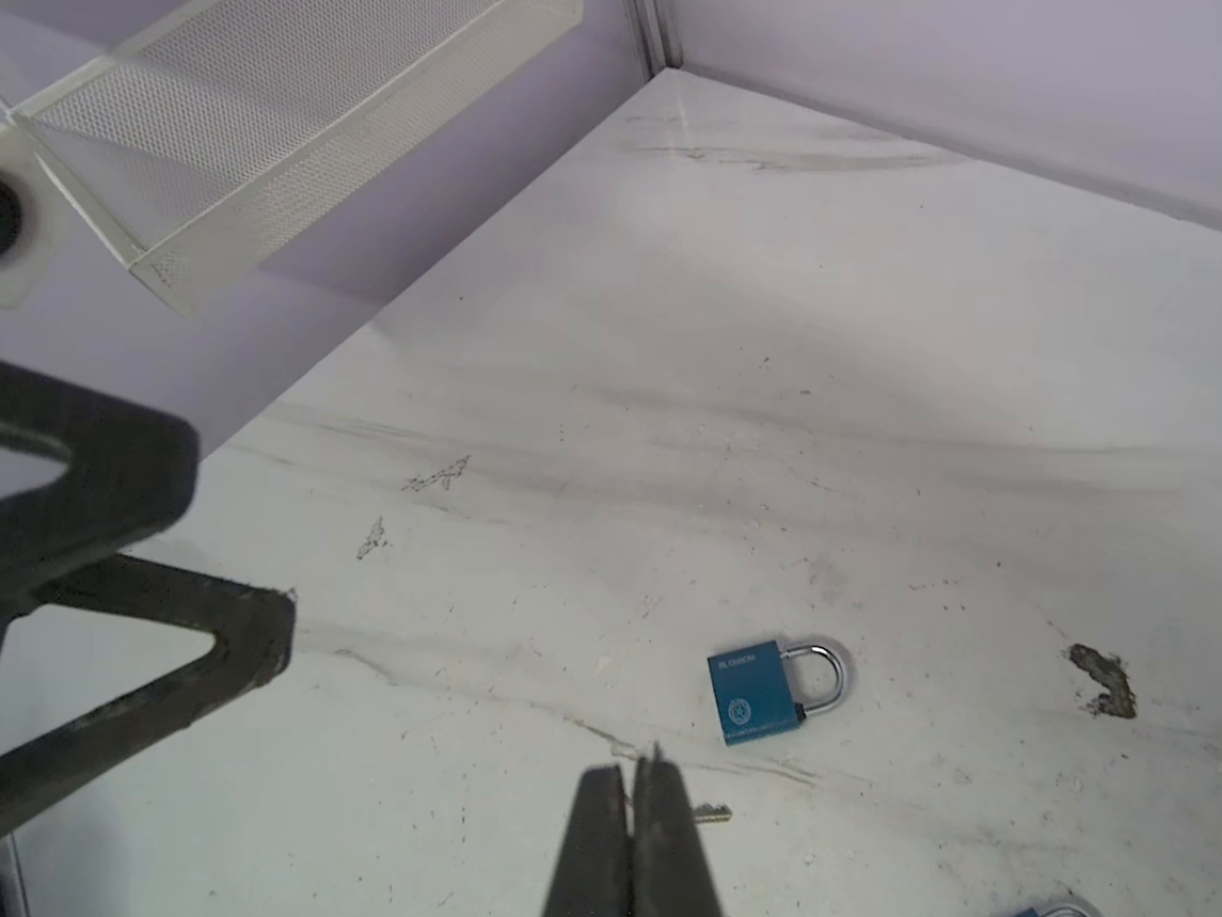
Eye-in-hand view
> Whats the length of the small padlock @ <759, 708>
~2.5 inches
